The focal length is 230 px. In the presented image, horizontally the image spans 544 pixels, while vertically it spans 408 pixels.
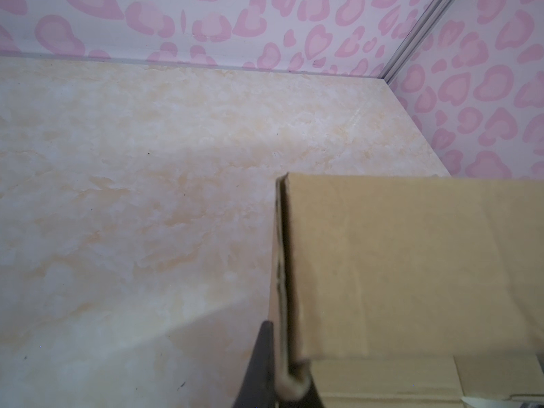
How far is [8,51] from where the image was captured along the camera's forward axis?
1.173 feet

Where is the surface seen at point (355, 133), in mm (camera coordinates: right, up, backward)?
(192, 152, -525)

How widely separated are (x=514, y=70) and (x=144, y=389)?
828 millimetres

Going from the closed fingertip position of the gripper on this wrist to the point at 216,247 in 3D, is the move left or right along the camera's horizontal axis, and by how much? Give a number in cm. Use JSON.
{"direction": "left", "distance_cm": 7.6}

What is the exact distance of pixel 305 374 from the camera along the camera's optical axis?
6.4cm

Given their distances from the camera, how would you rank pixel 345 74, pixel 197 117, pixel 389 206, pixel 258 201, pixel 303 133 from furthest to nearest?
1. pixel 345 74
2. pixel 303 133
3. pixel 197 117
4. pixel 258 201
5. pixel 389 206

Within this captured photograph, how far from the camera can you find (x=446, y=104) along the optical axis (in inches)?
23.74

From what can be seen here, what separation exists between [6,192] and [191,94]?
281 millimetres

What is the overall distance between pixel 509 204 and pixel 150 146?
389mm

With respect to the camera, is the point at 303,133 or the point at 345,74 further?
the point at 345,74

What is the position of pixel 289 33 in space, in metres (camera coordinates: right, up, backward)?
(0.039, 0.351, -0.502)

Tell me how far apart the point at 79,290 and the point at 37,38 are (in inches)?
15.17

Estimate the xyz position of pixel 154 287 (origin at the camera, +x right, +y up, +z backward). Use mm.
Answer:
(-137, -91, -271)

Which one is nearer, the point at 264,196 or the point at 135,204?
the point at 135,204

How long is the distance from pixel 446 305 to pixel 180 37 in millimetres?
539

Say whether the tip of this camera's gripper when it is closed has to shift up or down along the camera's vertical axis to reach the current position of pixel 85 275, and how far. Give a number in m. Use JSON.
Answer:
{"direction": "down", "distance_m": 0.023}

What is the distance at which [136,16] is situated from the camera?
0.39 m

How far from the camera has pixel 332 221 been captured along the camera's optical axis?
0.201 feet

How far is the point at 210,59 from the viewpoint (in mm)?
482

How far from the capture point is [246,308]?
0.29 metres

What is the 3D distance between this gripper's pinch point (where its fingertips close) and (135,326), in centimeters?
22.6

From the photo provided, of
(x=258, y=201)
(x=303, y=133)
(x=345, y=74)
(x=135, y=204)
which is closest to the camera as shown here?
(x=135, y=204)

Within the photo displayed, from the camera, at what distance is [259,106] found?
18.24 inches

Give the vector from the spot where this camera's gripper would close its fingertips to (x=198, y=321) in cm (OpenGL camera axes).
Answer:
(-8.6, -7.7, -17.4)

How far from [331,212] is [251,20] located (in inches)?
20.57

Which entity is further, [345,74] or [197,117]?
[345,74]

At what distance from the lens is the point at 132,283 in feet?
0.87
